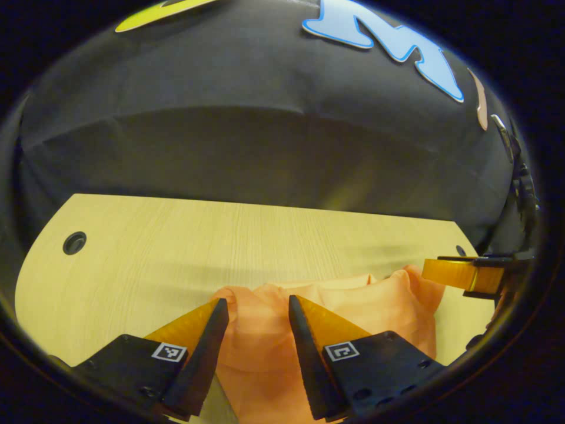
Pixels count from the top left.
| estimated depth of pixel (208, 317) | 10.1 cm |
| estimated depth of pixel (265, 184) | 32.8 cm |
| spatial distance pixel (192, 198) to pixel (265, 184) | 14.4 cm |
